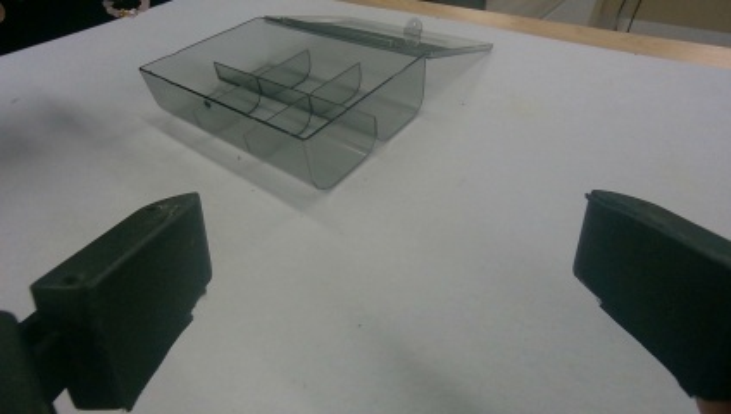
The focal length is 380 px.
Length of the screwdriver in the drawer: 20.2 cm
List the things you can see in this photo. A clear plastic compartment box with its lid open, a white tabletop, and two dark gripper fingers are in view.
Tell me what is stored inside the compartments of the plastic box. Nothing; the compartments look empty.
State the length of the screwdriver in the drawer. 20.2 cm
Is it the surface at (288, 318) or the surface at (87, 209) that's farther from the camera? surface at (87, 209)
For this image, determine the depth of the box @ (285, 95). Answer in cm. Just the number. 29
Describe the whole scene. A transparent, smoky plastic box with curved dividers sits open on a white surface. Two dark gripper fingers reach in from the left and right edges, with empty surface between them. The background shows a light wooden edge and a dark area in the upper left corner.
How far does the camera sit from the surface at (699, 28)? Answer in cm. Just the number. 115
